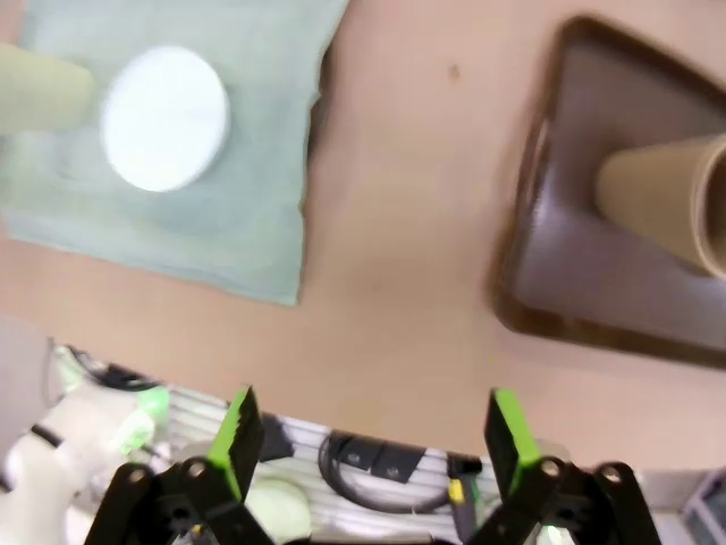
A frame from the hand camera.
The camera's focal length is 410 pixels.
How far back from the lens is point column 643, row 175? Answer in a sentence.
I'd estimate 229 mm.
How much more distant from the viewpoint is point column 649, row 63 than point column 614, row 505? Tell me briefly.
Close to 196 mm.
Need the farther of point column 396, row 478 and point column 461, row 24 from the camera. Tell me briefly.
point column 396, row 478
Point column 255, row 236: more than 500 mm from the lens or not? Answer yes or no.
no
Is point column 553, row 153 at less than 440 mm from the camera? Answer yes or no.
yes
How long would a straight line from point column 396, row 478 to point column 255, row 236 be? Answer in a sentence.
It comes to 439 mm.
